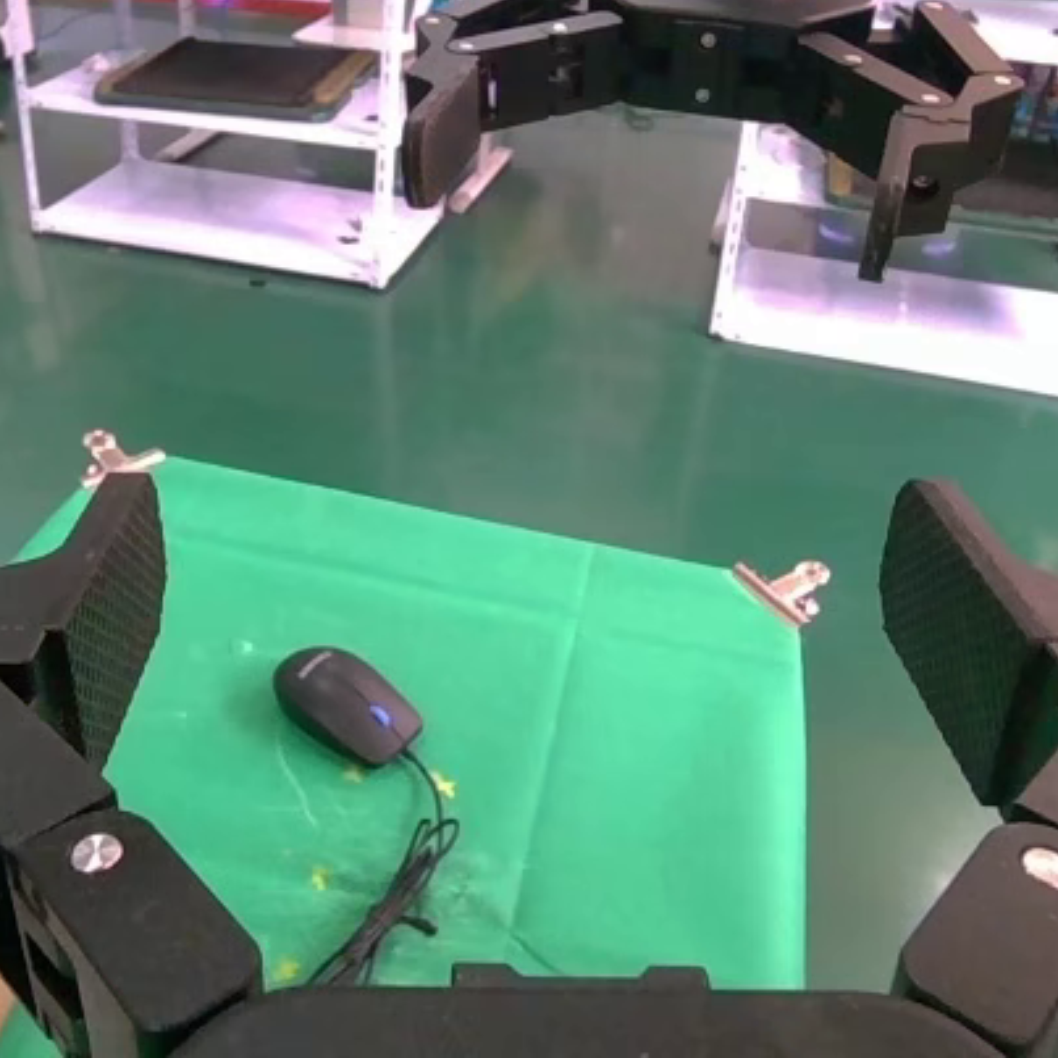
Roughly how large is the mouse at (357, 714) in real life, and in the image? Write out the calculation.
True size: about 9.9 cm
Endpoints: (287, 658), (402, 750)
Size in pixels = sqrt((402 - 287)^2 + (750 - 658)^2) = 147 px
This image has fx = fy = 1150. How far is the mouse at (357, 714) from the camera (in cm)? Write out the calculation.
Distance from the camera = focal length * true size / size in pixels = 1150 * 9.9 / 147 = 77.4 cm
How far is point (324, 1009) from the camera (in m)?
0.070
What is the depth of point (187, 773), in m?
0.703
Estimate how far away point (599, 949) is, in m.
0.622
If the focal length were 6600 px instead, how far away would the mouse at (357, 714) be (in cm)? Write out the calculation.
Distance from the camera = focal length * true size / size in pixels = 6600 * 9.9 / 147 = 444.5 cm
